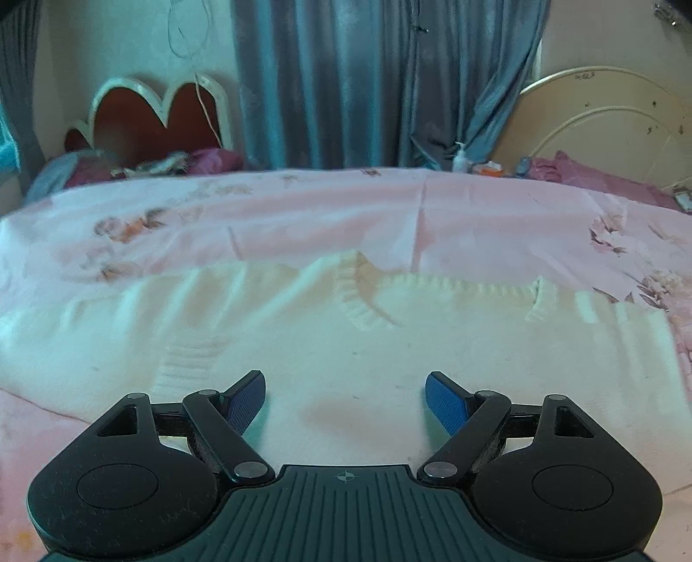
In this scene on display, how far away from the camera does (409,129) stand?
1.221m

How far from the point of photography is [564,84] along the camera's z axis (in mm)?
948

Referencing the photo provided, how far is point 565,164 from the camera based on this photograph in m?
1.148

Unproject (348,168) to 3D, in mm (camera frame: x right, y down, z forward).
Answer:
(10, -607, 1422)

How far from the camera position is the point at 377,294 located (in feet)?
0.750

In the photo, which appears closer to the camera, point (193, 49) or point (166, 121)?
point (193, 49)

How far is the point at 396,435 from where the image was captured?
0.145 metres

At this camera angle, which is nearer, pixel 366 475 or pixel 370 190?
pixel 366 475

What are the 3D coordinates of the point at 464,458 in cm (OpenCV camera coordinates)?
(2.6, 3.5, 6.2)

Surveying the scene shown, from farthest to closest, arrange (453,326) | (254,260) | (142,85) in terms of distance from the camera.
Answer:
(142,85) → (254,260) → (453,326)

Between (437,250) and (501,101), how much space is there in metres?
1.251

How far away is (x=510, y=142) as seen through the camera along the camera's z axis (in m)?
1.198

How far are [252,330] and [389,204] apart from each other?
0.194 meters

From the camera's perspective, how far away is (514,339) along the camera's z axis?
186mm

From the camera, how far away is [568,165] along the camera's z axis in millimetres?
1136

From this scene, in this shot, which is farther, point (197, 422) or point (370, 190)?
point (370, 190)

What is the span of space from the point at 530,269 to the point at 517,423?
0.207 meters

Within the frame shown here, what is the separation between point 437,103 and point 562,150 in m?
0.649

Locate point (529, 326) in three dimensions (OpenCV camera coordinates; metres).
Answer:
(0.124, 0.019, 0.194)

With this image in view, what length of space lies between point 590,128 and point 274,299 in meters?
1.663

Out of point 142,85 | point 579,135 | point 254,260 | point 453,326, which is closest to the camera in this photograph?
point 453,326

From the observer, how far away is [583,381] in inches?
6.09

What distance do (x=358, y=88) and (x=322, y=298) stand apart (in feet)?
4.252
